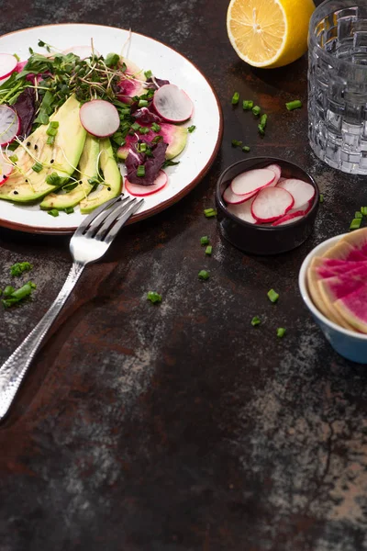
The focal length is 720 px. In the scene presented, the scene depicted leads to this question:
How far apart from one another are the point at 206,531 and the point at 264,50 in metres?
1.72

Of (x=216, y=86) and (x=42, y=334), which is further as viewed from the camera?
(x=216, y=86)

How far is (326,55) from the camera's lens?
207 cm

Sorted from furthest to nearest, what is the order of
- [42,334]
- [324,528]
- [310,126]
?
[310,126], [42,334], [324,528]

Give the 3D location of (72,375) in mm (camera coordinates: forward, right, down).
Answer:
(1786, -276, 249)

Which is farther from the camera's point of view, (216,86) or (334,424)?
(216,86)

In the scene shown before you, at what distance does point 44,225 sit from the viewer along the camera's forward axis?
203cm

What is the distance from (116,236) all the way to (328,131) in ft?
2.46

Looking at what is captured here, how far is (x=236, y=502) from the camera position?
60.8 inches

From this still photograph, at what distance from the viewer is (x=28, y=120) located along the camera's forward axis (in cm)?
232

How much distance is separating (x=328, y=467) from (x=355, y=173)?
1.02 m

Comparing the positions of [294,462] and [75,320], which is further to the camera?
[75,320]

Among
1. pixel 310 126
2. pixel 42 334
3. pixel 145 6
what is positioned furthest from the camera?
pixel 145 6

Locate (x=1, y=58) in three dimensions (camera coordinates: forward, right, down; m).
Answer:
(2.55, -0.65, -0.78)

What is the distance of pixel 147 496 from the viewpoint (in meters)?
1.56

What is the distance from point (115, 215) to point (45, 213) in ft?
0.70

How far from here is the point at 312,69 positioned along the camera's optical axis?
2.20 metres

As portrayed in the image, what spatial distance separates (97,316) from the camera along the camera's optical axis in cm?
192

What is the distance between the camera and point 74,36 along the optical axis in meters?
2.71

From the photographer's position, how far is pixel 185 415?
170 cm

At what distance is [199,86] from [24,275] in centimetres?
93

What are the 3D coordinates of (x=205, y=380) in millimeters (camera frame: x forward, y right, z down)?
(1765, 53, 259)

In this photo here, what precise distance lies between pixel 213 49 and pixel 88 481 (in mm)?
1814
